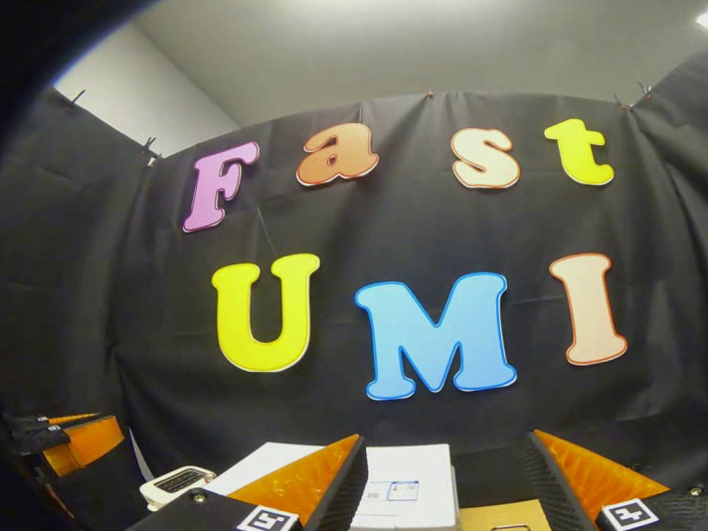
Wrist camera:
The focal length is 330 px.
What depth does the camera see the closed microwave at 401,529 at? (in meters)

0.254 meters

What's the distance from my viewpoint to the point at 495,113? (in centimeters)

78.4 centimeters

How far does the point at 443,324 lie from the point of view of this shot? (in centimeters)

65.4 centimeters

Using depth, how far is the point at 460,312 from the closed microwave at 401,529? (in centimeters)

50.9 centimeters

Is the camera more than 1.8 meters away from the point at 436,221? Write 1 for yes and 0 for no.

0

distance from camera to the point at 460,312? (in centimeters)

65.3 centimeters

